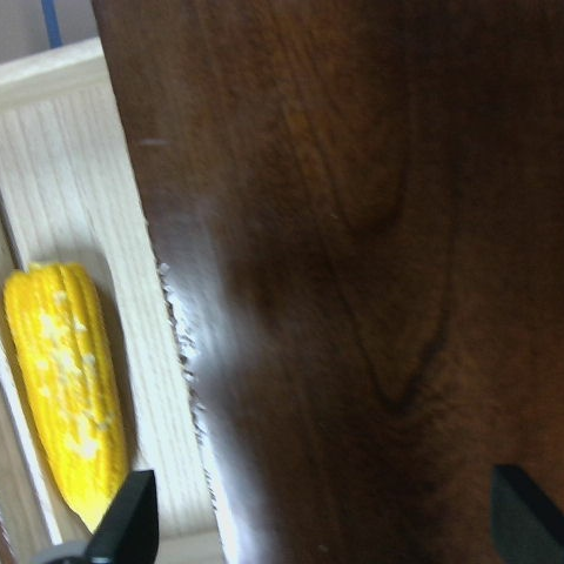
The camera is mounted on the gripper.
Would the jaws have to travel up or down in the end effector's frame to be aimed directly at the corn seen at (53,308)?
Up
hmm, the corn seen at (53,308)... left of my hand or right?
Left
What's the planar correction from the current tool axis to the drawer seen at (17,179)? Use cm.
Left 17.5 cm, up 10.2 cm
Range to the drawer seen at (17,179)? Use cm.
Approximately 33.8 cm
